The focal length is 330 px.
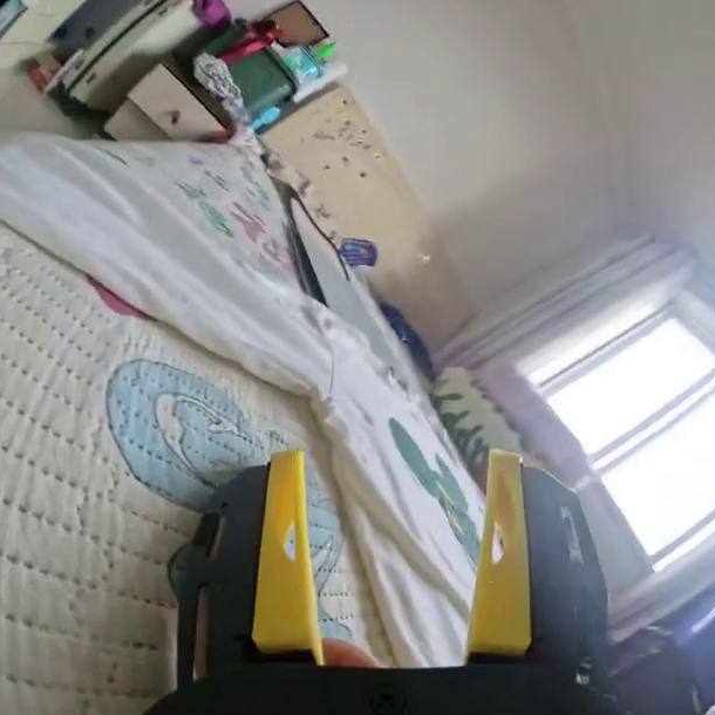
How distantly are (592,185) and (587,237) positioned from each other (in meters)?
0.552

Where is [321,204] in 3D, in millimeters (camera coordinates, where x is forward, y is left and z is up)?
(2144, 253, 1029)

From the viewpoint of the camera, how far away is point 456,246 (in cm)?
278.1

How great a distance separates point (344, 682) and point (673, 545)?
261.3 centimetres

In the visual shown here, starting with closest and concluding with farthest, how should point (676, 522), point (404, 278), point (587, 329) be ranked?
point (676, 522)
point (587, 329)
point (404, 278)

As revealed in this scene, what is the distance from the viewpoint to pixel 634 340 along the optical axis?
2.325 metres

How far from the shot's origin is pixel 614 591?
115.8cm

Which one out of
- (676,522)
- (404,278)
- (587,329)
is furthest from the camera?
(404,278)

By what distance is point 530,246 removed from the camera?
2.833 m

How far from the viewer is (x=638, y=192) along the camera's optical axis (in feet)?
7.664

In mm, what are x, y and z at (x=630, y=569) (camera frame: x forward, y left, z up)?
(1204, -1604, -1147)

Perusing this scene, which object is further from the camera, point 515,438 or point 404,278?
point 404,278

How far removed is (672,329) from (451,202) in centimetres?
230.3

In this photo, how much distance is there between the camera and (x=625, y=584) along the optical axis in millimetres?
1153

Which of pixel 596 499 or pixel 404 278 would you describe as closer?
pixel 596 499

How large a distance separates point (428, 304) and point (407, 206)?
917 millimetres

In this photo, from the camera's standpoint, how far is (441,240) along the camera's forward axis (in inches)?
107.53

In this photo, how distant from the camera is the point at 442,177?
7.953 feet

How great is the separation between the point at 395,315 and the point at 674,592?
257.9 cm

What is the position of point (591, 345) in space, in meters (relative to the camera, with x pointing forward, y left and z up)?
(2.338, -1.923, 0.206)

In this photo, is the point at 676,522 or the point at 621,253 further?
the point at 621,253

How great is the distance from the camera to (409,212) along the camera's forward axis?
2.533 m

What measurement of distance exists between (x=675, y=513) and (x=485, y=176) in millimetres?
2935
